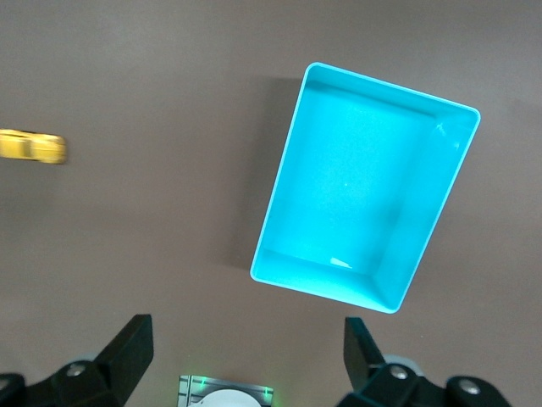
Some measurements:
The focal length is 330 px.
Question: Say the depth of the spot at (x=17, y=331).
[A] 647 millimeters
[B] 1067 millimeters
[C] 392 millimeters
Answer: [A] 647 millimeters

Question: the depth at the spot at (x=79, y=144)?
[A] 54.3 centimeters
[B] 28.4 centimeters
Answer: [A] 54.3 centimeters

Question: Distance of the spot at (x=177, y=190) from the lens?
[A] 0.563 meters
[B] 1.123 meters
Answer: [A] 0.563 meters

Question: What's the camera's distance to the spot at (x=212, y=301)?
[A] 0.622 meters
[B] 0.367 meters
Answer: [A] 0.622 meters

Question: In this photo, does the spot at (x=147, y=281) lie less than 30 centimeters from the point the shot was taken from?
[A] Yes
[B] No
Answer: [B] No

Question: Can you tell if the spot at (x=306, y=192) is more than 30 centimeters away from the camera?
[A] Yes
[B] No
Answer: [A] Yes

